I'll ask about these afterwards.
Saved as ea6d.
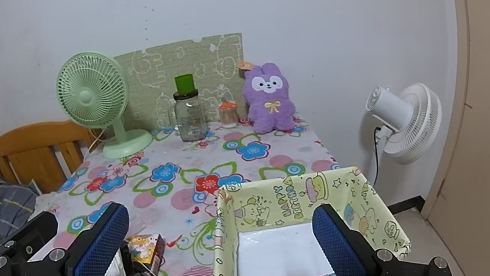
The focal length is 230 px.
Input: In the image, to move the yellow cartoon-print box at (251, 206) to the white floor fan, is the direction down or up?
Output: up
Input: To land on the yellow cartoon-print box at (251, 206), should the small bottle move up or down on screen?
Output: down
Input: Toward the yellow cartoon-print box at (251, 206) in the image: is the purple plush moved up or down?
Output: down
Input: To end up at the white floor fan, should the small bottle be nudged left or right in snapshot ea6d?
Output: right
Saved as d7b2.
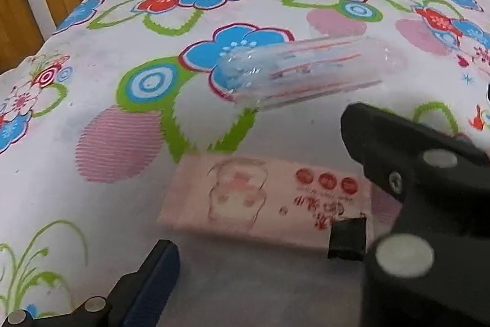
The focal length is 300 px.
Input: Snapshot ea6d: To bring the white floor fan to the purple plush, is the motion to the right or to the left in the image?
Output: left
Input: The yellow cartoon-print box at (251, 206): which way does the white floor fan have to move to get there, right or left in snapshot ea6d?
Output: left
